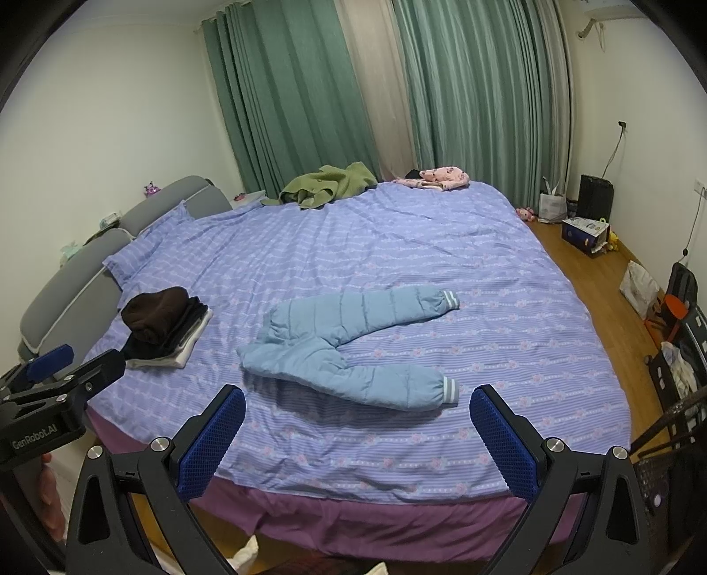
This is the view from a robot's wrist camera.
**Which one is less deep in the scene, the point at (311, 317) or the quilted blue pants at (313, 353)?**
Comparing the point at (311, 317) and the quilted blue pants at (313, 353), the smaller distance from the camera belongs to the quilted blue pants at (313, 353).

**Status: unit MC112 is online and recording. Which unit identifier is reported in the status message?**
The status message reports the unit identifier MC112.

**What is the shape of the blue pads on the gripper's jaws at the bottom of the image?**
Roughly rectangular, with rounded ends

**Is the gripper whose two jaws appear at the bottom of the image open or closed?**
The gripper is open.

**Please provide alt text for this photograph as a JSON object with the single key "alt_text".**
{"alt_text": "A bedroom seen from a gripper-mounted camera, with padded light blue trousers laid out on a bed and green curtains behind it."}

